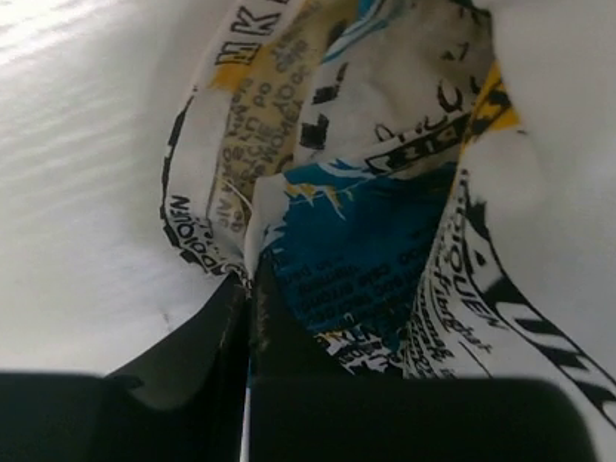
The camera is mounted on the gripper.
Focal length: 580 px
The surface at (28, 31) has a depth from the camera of 11.3 centimetres.
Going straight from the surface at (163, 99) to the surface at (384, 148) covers 4.9 centimetres.
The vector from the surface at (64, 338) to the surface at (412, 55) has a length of 11.3 centimetres.
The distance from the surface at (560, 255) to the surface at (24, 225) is 11.6 centimetres.
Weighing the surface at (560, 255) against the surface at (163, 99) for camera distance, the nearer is the surface at (560, 255).
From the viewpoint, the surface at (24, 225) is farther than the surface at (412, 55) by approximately 2.0 centimetres.
